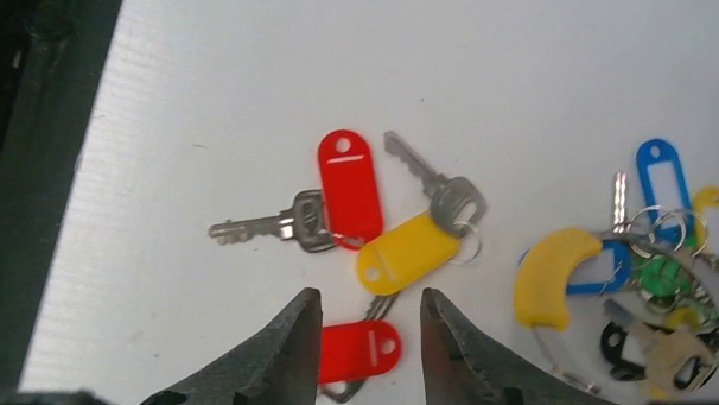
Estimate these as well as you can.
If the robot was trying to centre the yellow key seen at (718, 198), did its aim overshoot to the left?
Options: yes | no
yes
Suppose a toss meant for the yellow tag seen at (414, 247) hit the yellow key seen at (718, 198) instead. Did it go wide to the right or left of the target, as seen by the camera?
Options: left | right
right
